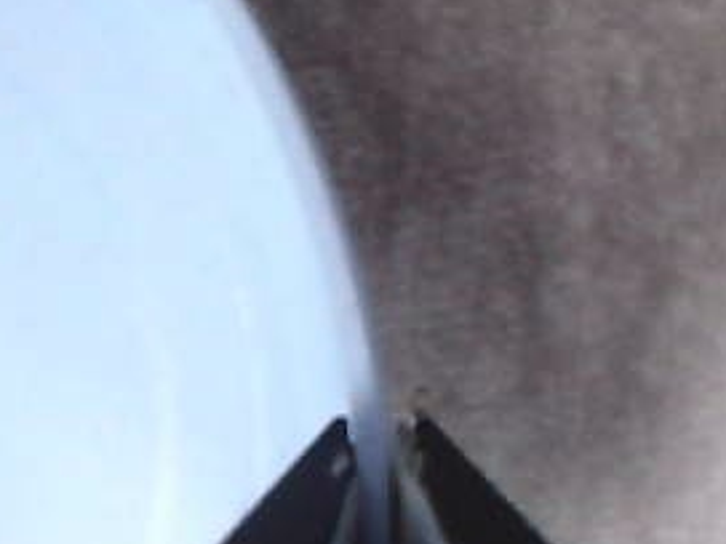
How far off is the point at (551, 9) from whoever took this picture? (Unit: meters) Approx. 0.173 m.
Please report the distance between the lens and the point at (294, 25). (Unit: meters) Approx. 0.195 m.
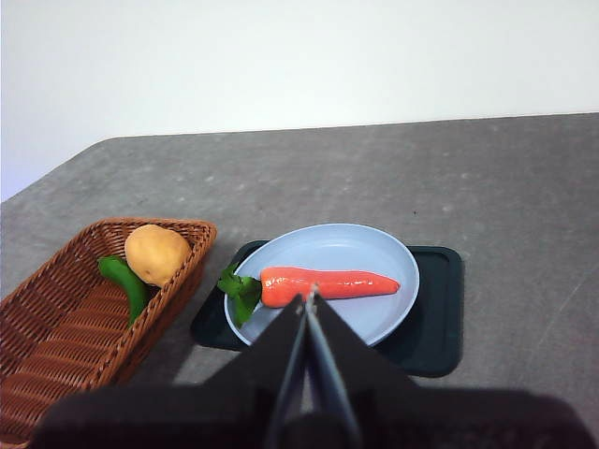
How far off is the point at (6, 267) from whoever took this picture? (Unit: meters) Approx. 0.603 m.
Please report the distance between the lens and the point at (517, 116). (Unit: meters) Approx. 0.687 m.
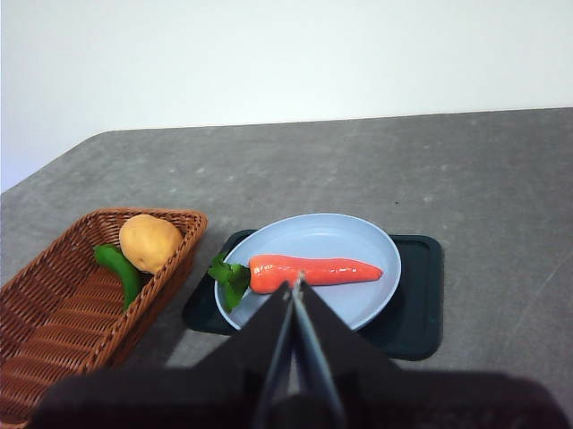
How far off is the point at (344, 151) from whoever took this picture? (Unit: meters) Approx. 0.671 m.
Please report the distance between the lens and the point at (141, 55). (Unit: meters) Approx. 0.826 m.
